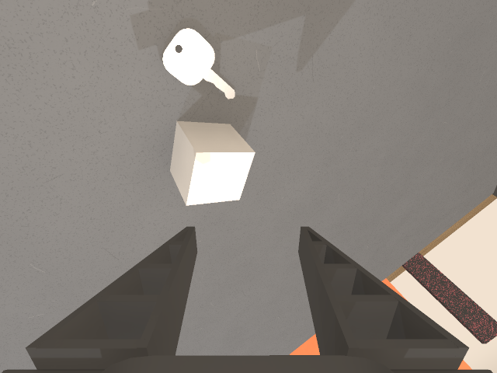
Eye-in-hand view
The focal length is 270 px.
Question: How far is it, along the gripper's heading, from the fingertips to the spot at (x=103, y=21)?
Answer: 4.3 cm

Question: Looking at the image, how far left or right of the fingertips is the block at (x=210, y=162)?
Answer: left by 2.2 cm

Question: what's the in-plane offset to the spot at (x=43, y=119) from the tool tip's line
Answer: left by 10.7 cm / up by 5.0 cm

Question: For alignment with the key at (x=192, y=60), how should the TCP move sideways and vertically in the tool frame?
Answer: left by 3.1 cm / up by 7.7 cm

